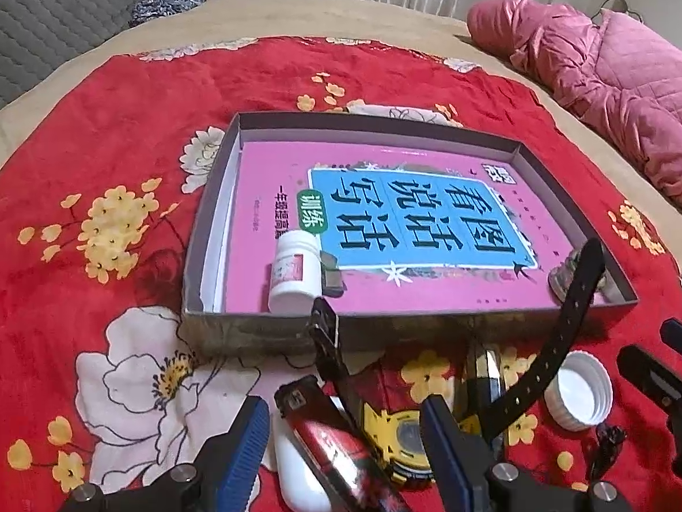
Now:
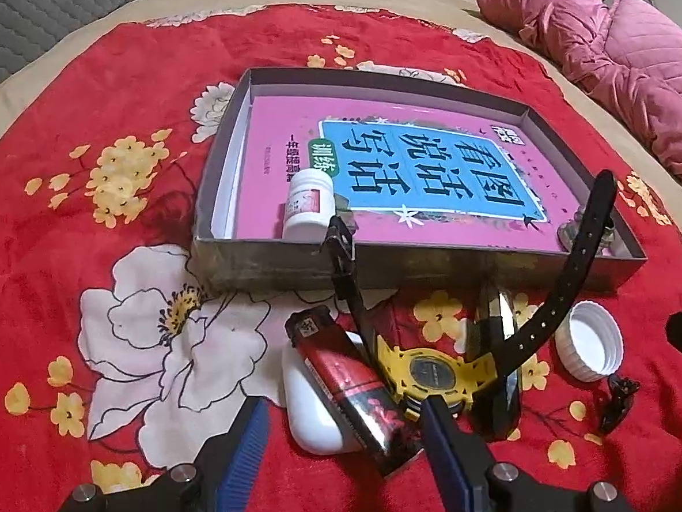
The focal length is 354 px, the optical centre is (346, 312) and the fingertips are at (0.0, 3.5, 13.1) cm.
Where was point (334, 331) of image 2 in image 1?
[321, 402]
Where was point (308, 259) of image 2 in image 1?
[295, 326]
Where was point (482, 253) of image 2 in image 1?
[470, 314]
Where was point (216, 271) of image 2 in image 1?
[206, 339]
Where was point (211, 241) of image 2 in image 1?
[199, 315]
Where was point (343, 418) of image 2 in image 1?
[330, 487]
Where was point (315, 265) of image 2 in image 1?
[303, 334]
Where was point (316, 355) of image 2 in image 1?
[305, 427]
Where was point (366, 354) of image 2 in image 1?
[352, 425]
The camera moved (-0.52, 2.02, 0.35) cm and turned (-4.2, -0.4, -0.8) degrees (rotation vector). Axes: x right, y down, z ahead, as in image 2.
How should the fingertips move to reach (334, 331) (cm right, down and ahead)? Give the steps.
Same point in image 1: (321, 402)
Lens distortion: small
With the camera's turn undone = (321, 402) rotated by (4.2, 0.4, 0.8) degrees = (323, 374)
Disparity in y = 374 − 331 = 43 px
Pixels from centre = 374 − 312 = 62 px
Depth = (focal length × move down − pixels from centre × move ahead) / disparity = (354 × 2.02 − 62 × 0.35) / 43 = (715.08 − 21.7) / 43 = 693.38 / 43 = 16.1 cm
Right of the camera = (x − centre x) × depth / focal length = (334 − 346) × 16.1 / 354 = -0.5 cm
Down from the camera = (y − centre y) × depth / focal length = (331 − 312) × 16.1 / 354 = 0.9 cm
Offset = (right, down, depth) − fingertips = (-0.5, 0.9, 16.1) − (0.0, 3.5, 13.1) = (-0.5, -2.6, 3.0) cm
Between the fingers? no
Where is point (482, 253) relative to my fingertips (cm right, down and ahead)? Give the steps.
Same point in image 1: (470, 314)
Lens distortion: too large to triangulate
Depth ≈ 16.8 cm
Right of the camera ≈ 6.9 cm
Down from the camera ≈ -3.0 cm
Offset = (right, down, depth) − fingertips = (6.9, -3.0, 16.8) − (0.0, 3.5, 13.1) = (6.9, -6.5, 3.7) cm
Between the fingers? no
